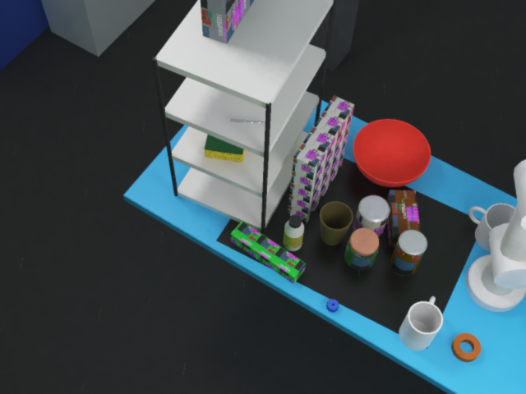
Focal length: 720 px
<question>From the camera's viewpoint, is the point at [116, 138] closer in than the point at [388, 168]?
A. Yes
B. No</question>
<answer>B. No</answer>
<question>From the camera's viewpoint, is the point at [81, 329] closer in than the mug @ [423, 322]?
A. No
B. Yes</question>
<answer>A. No</answer>
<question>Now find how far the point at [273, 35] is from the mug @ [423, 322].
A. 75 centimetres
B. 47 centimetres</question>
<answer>A. 75 centimetres</answer>
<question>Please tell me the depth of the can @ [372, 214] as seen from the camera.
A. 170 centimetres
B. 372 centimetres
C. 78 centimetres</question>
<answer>A. 170 centimetres</answer>
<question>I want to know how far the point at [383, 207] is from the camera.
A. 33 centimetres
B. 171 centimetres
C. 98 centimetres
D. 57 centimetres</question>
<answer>B. 171 centimetres</answer>
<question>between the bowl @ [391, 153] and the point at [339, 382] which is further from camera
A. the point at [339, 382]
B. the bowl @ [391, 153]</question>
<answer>A. the point at [339, 382]</answer>
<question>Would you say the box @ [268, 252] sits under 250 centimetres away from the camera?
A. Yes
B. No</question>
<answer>A. Yes</answer>
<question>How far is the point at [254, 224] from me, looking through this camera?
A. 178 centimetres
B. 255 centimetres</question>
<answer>A. 178 centimetres</answer>
